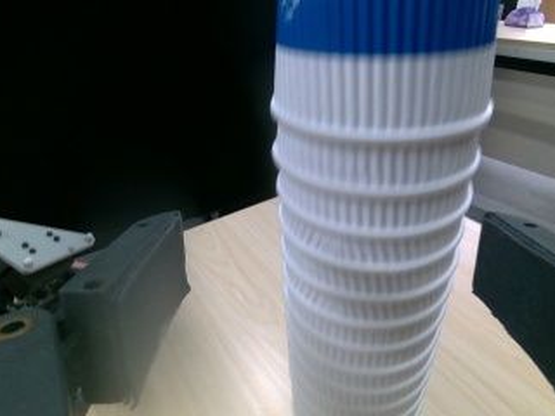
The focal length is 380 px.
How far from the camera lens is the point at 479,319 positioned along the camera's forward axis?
40.0 centimetres

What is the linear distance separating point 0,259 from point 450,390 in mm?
386

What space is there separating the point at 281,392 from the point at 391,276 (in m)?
0.26

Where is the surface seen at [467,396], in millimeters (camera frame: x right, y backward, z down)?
(171, -329, 169)

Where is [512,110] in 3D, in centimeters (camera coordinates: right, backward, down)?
(97.8, -151.1, -40.8)

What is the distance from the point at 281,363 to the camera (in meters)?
0.38

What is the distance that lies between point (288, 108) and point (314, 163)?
20 millimetres

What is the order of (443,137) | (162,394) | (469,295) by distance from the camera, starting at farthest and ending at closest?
(469,295), (162,394), (443,137)

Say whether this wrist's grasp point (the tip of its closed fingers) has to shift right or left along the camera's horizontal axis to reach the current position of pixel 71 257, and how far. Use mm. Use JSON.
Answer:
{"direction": "left", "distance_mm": 184}

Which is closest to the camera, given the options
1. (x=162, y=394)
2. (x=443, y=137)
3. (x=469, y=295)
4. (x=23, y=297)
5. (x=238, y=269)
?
(x=443, y=137)

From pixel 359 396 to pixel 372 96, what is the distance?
13.6 centimetres

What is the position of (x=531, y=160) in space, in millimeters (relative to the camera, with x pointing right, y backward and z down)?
(1057, -1507, -199)

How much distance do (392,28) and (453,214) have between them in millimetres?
67

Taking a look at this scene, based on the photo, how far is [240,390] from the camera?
35.5 cm

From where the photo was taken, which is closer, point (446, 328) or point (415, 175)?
point (415, 175)

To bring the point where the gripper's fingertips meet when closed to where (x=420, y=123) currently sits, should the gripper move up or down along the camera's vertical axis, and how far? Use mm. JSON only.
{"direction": "up", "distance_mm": 31}

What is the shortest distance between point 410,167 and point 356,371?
9.8cm

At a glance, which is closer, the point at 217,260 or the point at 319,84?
the point at 319,84

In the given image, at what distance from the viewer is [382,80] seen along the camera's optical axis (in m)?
0.10

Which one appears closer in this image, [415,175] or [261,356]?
[415,175]

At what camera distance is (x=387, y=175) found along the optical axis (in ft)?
0.38

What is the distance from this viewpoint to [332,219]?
0.13 meters

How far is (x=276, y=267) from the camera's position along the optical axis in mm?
501

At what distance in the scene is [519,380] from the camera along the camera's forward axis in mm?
337

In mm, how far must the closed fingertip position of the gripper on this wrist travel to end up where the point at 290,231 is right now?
41

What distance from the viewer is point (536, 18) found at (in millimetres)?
1668

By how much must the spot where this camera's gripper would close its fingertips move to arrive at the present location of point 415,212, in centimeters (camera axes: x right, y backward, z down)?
(3.1, -0.9, -0.5)
